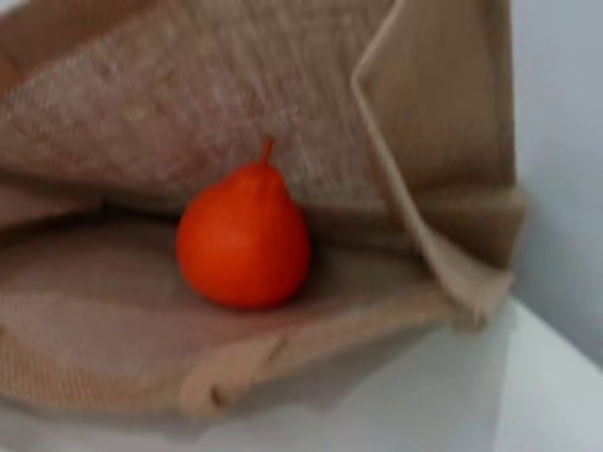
Camera-to-spot at pixel [243, 49] range? Measure in centimetres.
27.2 cm.
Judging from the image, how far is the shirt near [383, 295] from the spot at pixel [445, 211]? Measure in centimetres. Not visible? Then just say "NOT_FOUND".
NOT_FOUND
Is the bag near [141, 94] located more distant from the camera compared to the spot at pixel [107, 183]? Not visible? Then just say "NOT_FOUND".
No.
